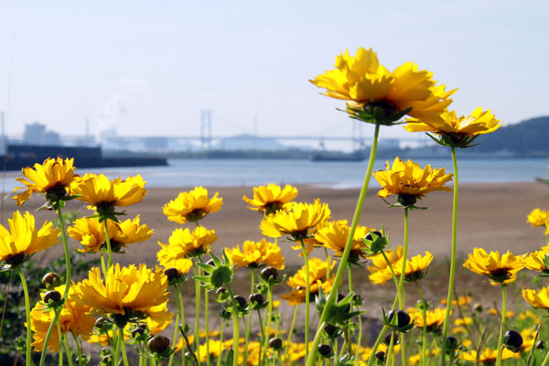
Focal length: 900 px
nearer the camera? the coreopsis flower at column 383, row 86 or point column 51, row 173 The coreopsis flower at column 383, row 86.
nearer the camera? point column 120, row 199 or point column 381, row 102 Point column 381, row 102.
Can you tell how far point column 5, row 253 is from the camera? 0.462 m.
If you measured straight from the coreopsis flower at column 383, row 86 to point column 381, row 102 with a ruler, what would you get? 0.007 m.
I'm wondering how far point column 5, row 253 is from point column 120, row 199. 0.077 m.
